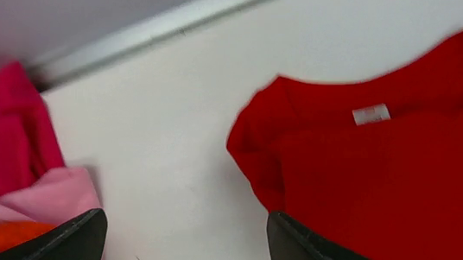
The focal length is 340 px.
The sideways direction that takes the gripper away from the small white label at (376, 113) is left.
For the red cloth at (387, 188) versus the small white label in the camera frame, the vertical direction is down.
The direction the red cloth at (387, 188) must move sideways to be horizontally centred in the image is left.
